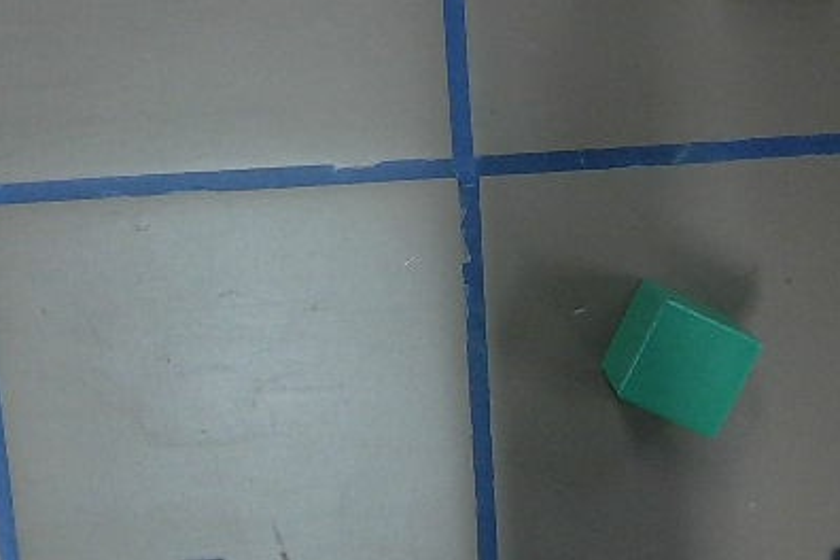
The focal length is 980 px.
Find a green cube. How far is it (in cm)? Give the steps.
Position in the image: (677, 359)
Edge pixels: (617, 329), (740, 391)
Span in the image = √((740 - 617)² + (391 - 329)²) = 138 px
Real span ≈ 6.3 cm
Depth = focal length × real span / span in the image = 980 × 6.3 / 138 = 44.7 cm
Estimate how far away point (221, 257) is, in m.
0.47
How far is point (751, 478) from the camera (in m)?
0.50
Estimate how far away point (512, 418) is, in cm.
49.0
